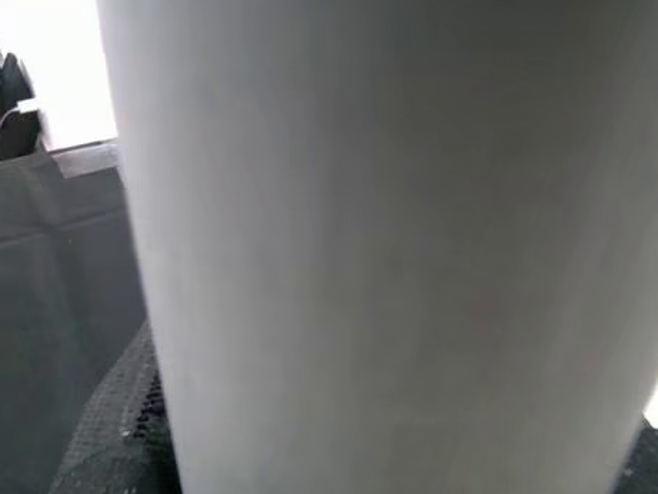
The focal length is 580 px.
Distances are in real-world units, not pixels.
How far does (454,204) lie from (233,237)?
18 millimetres

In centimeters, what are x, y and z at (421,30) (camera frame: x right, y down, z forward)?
(0.6, -1.5, 3.9)

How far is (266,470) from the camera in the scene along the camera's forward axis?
0.063 metres

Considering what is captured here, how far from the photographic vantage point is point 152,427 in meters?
0.066

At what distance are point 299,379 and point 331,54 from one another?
31 mm

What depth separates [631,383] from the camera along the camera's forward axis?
0.195 feet

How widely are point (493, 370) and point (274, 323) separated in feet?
0.067

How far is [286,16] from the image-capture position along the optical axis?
3.9 cm

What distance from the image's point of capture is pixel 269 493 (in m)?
0.065

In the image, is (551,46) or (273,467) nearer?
(551,46)

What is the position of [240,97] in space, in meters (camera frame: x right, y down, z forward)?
(-0.007, -0.011, 0.043)

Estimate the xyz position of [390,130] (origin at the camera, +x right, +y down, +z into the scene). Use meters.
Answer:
(0.005, -0.009, 0.043)

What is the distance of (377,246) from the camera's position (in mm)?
48

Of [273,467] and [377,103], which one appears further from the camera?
[273,467]

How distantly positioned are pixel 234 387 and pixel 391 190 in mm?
27

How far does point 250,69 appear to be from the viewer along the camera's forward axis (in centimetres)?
4.1

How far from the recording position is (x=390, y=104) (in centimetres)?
4.2

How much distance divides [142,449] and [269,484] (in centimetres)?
1.5

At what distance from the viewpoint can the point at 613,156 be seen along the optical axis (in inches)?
1.74

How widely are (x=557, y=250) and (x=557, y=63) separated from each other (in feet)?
0.050

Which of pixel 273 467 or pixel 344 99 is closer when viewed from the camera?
pixel 344 99
